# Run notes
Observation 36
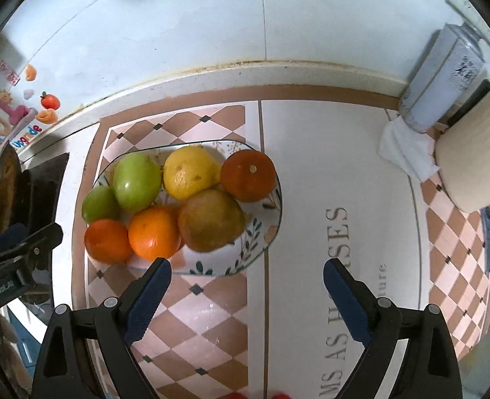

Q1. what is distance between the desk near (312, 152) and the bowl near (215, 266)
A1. 0.191 metres

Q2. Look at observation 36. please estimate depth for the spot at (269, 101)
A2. 0.289 metres

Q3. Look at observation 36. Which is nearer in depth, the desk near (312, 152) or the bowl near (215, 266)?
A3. the bowl

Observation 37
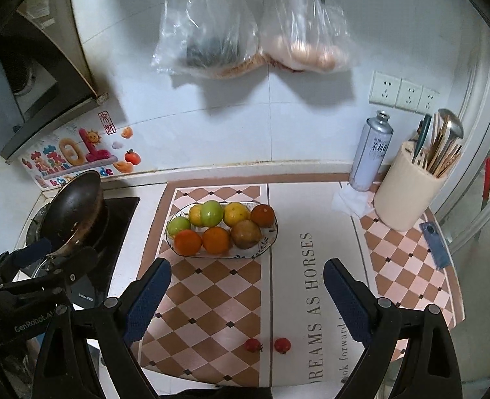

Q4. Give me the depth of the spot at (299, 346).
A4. 0.312 metres

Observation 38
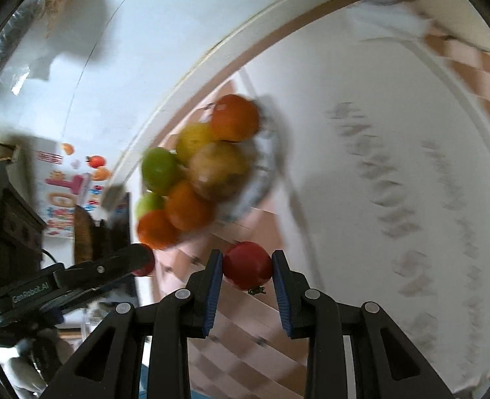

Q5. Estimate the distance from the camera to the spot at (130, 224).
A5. 0.472 metres

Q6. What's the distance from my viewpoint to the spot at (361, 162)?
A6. 0.165 metres

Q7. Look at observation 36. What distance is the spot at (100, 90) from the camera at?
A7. 0.266 metres

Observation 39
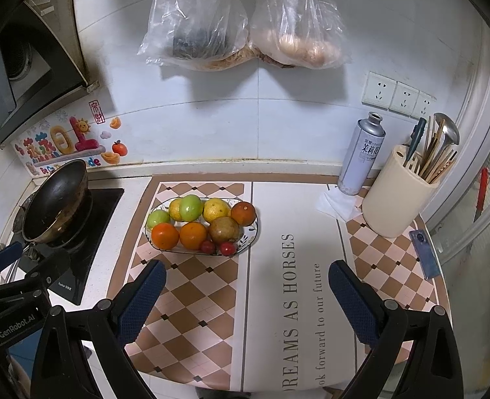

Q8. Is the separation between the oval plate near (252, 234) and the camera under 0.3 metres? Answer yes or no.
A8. no

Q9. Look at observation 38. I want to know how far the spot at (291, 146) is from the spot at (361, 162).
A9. 0.080 metres

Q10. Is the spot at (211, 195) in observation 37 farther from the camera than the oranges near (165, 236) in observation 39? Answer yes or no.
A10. yes

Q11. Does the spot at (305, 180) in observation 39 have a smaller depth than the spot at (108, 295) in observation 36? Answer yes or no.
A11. no

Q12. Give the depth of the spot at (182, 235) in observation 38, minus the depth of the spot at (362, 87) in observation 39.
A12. -0.073 metres

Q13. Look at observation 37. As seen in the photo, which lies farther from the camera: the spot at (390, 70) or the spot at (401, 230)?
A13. the spot at (401, 230)

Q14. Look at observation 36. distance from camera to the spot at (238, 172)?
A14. 0.184 metres

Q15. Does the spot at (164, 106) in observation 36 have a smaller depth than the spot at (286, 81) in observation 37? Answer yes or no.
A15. yes

